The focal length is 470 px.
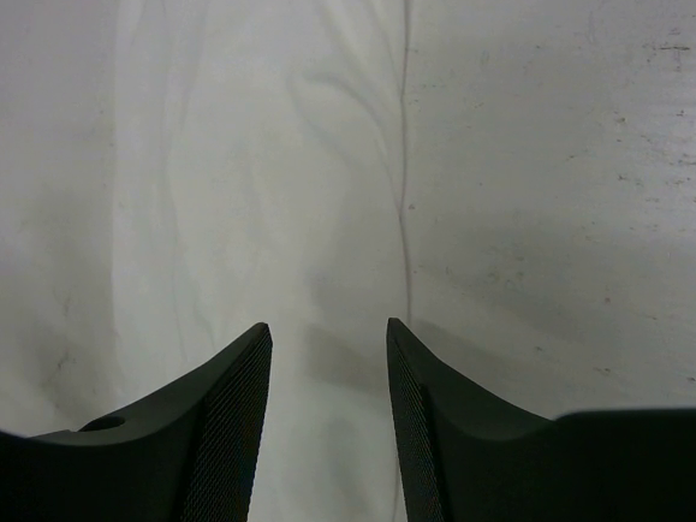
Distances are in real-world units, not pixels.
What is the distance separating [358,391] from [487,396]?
0.337ft

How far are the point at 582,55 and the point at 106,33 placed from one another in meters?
0.272

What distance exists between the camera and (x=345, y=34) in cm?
17.9

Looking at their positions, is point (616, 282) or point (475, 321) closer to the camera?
point (616, 282)

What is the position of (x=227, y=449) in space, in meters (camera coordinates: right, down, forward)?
(-0.025, 0.040, 0.098)

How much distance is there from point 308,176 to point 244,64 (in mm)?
65

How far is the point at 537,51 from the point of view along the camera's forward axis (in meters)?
0.139

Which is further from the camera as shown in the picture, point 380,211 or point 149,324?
point 149,324

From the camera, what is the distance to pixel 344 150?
182 millimetres

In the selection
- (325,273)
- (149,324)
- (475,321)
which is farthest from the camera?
(149,324)

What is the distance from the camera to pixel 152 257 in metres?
0.266

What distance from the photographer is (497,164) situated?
0.148 metres

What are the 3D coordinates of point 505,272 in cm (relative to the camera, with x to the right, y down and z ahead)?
(4.9, 0.4, 14.8)

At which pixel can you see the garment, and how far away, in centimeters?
(233, 158), 22.0 centimeters

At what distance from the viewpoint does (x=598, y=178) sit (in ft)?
0.432

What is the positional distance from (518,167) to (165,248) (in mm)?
190

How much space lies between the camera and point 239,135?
0.217 meters

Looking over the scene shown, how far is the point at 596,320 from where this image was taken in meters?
0.133
